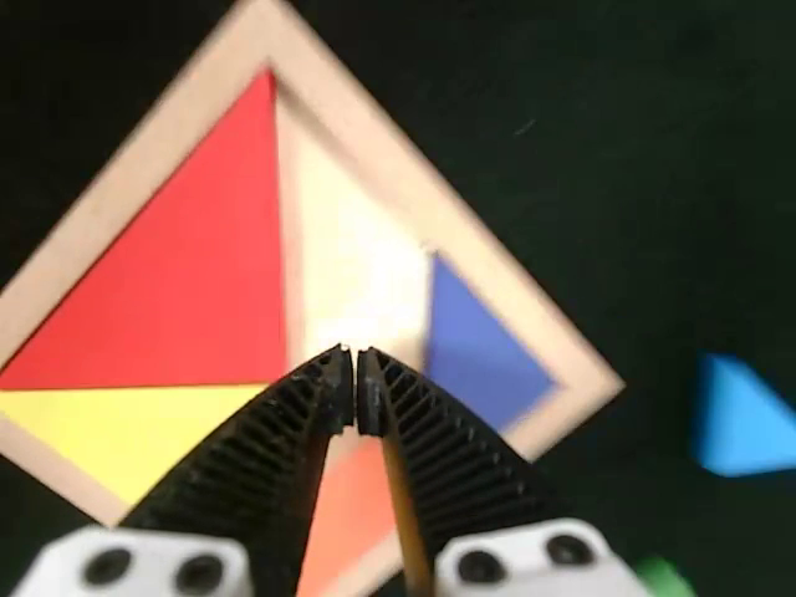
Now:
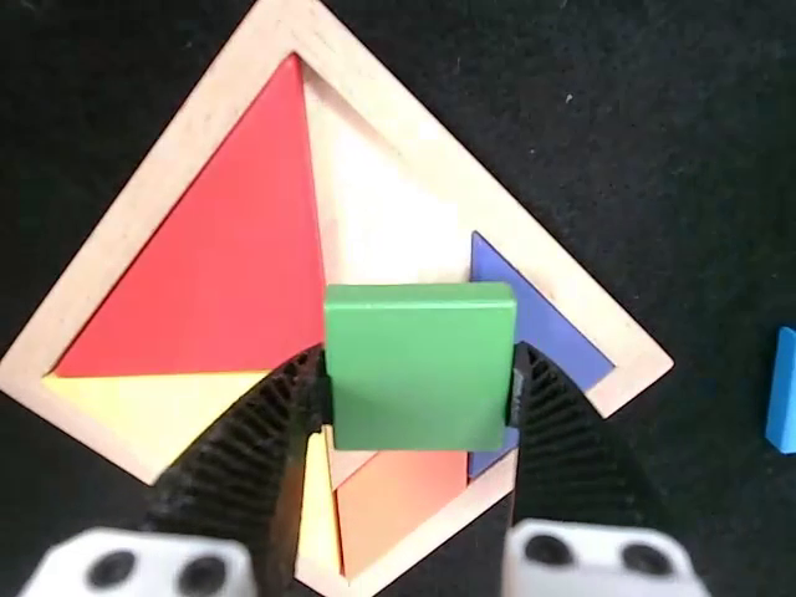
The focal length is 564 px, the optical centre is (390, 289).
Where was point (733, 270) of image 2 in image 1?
[671, 299]
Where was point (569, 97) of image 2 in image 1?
[524, 129]
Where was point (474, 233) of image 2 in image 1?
[435, 254]
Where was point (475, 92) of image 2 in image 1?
[439, 119]
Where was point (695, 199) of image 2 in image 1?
[637, 230]
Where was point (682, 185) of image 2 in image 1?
[625, 217]
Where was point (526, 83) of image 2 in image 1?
[486, 114]
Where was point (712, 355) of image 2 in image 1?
[654, 381]
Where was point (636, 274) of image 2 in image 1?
[584, 299]
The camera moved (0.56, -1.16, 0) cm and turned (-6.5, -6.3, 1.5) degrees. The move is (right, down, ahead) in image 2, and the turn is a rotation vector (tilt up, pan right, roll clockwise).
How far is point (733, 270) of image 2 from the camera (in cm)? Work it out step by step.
In image 1: (671, 299)
Lens distortion: small
With the camera's turn undone = (671, 299) rotated by (6.5, 6.3, -1.5) degrees = (754, 225)
Shift in y = 225 − 270 = -45 px
Pixels from centre = 225 − 289 = -64 px
Depth = (focal length × move down − pixels from centre × move ahead) / shift = (564 × (-1.16) − (-64) × 0) / (-45) = (-654.24 − 0) / (-45) = -654.24 / (-45) = 14.5 cm
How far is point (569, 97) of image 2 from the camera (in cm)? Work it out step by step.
In image 1: (524, 129)
Lens distortion: small
With the camera's turn undone = (524, 129) rotated by (6.5, 6.3, -1.5) degrees = (593, 46)
Shift in y = 46 − 97 = -51 px
Pixels from centre = 46 − 289 = -243 px
Depth = (focal length × move down − pixels from centre × move ahead) / shift = (564 × (-1.16) − (-243) × 0) / (-51) = (-654.24 − 0) / (-51) = -654.24 / (-51) = 12.8 cm
